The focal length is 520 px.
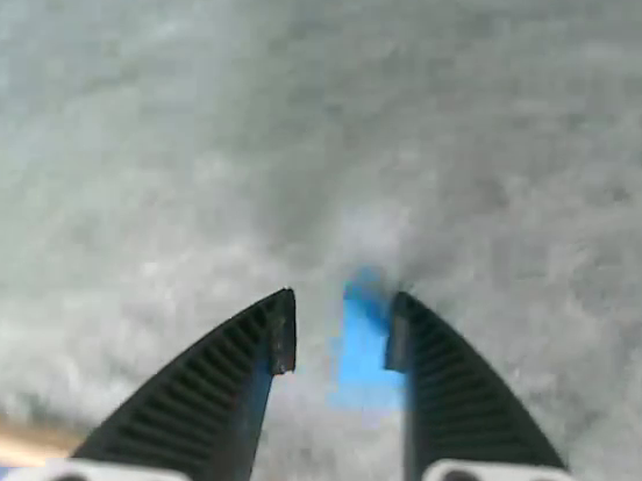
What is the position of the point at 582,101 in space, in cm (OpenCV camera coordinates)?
(5.4, -2.9, 10.7)

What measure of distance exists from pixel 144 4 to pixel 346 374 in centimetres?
10.2

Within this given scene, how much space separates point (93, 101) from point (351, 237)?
0.209ft

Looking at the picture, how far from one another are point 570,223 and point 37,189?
0.404 ft

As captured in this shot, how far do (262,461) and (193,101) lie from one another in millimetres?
110

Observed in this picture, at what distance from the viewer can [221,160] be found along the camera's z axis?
0.385ft

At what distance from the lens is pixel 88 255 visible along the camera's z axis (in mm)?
131

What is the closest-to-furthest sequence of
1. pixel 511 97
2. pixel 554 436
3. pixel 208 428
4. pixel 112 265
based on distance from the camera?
pixel 208 428 → pixel 511 97 → pixel 112 265 → pixel 554 436

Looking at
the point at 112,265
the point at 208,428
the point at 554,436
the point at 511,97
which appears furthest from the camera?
the point at 554,436

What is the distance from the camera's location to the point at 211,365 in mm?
101

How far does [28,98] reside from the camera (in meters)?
0.113

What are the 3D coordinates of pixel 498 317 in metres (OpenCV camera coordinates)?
(0.045, 0.020, 0.133)

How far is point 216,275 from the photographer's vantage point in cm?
13.2

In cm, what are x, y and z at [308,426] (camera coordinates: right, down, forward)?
(-0.4, 5.5, 15.5)

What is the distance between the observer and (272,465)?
0.164 meters

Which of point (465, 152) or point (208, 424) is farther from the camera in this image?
point (465, 152)

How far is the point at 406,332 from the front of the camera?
0.115 meters

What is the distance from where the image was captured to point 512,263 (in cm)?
12.6

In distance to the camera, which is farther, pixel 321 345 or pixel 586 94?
pixel 321 345

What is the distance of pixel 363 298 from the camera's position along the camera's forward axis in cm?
13.3

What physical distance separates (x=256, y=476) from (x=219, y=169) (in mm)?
102

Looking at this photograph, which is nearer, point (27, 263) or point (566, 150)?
point (566, 150)

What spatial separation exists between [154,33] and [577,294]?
11.4cm
